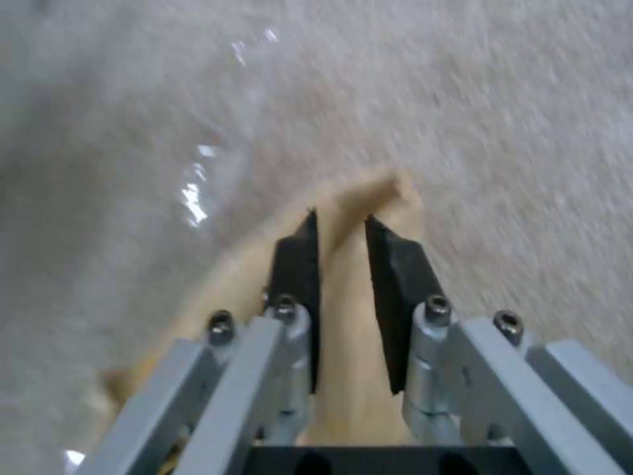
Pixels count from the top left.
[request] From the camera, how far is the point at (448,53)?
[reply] 286 millimetres from the camera.
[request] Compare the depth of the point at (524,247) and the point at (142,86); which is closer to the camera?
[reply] It's the point at (524,247).
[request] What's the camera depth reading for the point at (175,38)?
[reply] About 352 millimetres from the camera.
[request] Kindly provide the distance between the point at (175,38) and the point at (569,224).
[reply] Close to 386 millimetres.
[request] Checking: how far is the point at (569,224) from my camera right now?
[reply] 212 millimetres or so.
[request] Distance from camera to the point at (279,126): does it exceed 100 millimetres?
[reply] yep
